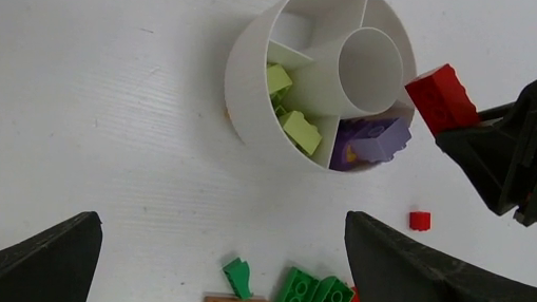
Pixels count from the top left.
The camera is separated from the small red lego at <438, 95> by 30.0cm.
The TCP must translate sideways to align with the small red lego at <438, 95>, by 15.5cm right.
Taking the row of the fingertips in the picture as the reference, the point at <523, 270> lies below it.
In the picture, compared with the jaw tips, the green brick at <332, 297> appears lower.
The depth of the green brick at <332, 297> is 40.5cm.
